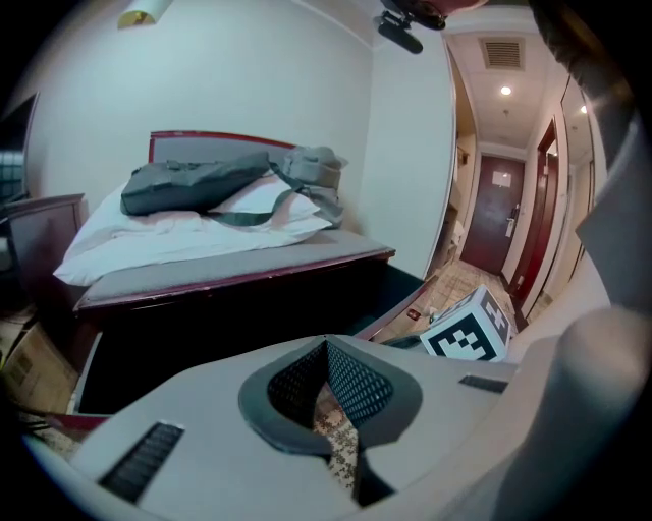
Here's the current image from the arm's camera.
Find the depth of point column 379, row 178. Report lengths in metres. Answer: 1.051 metres
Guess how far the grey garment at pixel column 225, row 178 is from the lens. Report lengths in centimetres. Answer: 35.7 centimetres
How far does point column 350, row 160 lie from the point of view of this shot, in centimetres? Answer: 103.9 centimetres
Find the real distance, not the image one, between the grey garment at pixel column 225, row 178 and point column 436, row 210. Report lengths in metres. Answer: 1.058 metres
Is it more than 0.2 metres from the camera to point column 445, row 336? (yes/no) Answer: no
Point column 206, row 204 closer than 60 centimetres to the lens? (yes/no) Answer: yes
